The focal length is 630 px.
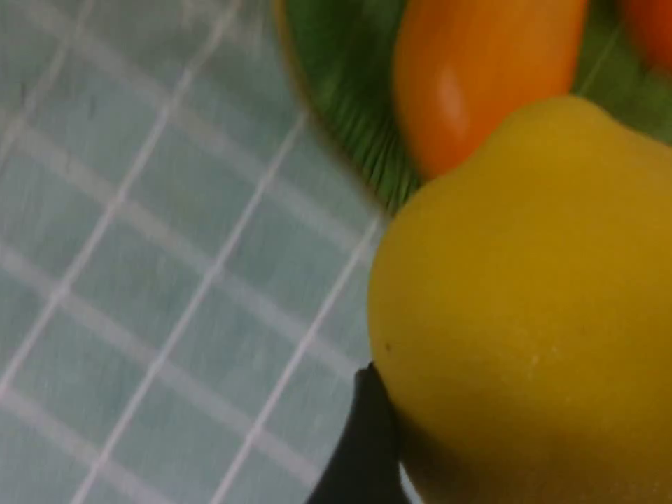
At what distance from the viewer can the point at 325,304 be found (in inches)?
11.00

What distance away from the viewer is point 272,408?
27.3 centimetres

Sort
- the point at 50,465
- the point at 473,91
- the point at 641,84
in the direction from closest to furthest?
1. the point at 473,91
2. the point at 50,465
3. the point at 641,84

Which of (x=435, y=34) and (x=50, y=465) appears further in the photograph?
(x=50, y=465)

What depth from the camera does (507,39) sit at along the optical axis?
0.231 meters

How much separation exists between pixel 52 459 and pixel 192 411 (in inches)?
2.36

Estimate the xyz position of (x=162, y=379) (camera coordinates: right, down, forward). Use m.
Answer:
(-0.074, 0.055, 0.269)

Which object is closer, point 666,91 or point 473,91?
point 473,91

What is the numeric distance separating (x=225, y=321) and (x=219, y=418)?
0.135ft

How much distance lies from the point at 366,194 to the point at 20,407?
0.173m

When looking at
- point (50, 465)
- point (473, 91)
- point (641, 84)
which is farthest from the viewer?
point (641, 84)

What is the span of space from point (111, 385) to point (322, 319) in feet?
0.308

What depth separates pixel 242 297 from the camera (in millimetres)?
276

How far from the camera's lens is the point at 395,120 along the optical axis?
274 millimetres

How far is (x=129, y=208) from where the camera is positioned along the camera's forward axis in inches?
10.82

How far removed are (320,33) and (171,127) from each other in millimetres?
76

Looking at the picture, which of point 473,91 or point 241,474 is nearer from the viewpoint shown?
point 473,91

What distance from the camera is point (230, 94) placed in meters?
0.283

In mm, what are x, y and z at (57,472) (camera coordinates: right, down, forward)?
(-116, 92, 259)

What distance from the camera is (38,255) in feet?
0.879

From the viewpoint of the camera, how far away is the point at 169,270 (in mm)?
274

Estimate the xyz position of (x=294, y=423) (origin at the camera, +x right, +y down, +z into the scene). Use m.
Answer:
(-0.018, 0.074, 0.273)

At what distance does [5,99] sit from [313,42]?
0.135m
